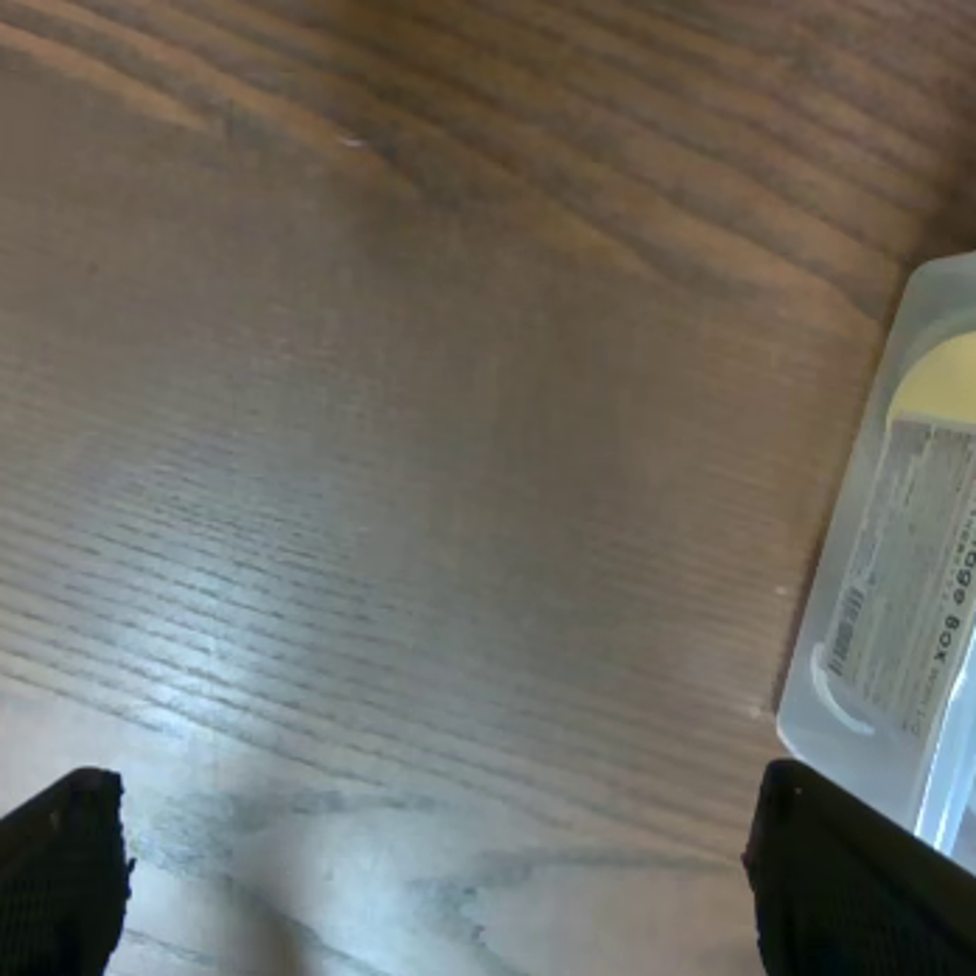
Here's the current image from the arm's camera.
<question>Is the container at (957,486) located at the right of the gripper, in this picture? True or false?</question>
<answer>True</answer>
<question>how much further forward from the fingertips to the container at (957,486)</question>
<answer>~13.2 centimetres</answer>
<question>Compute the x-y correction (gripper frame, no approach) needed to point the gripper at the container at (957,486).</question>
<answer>13.4 centimetres to the right and 2.6 centimetres down</answer>
